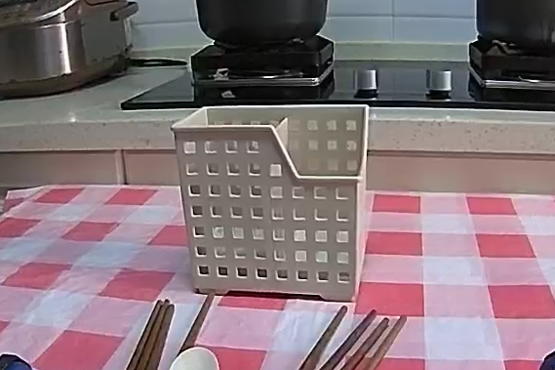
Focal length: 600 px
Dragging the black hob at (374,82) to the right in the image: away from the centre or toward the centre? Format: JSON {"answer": "away from the centre"}
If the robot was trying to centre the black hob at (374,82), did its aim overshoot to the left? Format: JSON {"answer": "yes"}
